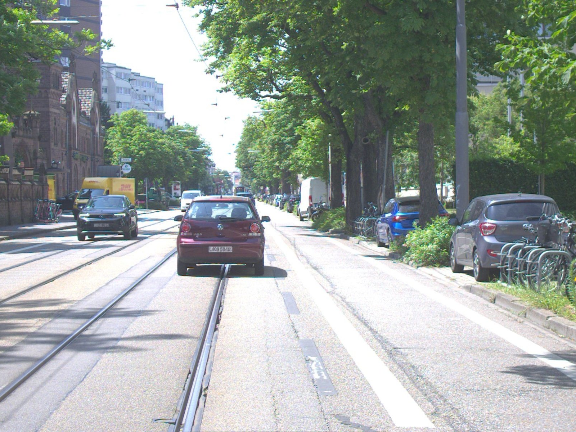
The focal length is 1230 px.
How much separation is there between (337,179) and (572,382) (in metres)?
59.9

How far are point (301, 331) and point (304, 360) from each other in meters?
2.30

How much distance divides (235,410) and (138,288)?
11.4 meters

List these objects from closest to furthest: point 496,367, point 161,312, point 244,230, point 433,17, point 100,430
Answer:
point 100,430 → point 496,367 → point 161,312 → point 244,230 → point 433,17

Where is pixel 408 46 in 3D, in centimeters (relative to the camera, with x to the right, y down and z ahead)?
(277, -386, 2829)

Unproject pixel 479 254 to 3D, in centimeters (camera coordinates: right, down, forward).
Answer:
(347, 70, 2243)

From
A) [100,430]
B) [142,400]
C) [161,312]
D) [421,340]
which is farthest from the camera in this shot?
[161,312]

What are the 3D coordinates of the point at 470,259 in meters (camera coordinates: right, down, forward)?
(3.43, 0.80, 23.26)

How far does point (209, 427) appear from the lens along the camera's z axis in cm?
807

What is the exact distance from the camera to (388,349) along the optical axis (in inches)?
484

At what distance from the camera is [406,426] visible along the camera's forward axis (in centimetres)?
826

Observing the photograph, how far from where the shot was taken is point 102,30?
5093 cm

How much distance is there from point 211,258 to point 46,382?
11692 mm

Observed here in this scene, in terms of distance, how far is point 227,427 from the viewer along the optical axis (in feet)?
26.6

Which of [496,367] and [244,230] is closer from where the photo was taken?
[496,367]

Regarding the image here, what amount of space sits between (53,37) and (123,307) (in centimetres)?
3747

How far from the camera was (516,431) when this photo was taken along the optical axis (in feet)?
26.8

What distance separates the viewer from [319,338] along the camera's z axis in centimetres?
1296

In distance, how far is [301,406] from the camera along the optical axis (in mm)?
8968

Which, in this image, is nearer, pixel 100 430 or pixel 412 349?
pixel 100 430

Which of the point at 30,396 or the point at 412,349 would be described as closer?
the point at 30,396

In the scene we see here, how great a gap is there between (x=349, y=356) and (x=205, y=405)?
291 cm

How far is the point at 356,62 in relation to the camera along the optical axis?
125 ft
